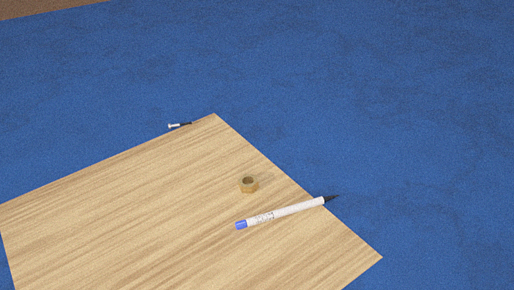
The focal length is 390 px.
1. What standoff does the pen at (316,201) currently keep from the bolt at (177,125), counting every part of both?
18.3 cm
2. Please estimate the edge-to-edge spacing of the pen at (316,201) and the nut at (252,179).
3.5 cm
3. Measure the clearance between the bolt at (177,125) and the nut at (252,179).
13.1 cm
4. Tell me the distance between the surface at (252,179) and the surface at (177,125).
14.8 cm
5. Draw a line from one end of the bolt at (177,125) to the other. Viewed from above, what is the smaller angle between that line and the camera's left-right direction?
10 deg
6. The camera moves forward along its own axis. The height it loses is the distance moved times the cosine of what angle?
52 deg
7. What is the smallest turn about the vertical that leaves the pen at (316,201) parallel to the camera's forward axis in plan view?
77 deg
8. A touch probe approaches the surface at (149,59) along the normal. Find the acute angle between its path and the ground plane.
90 deg
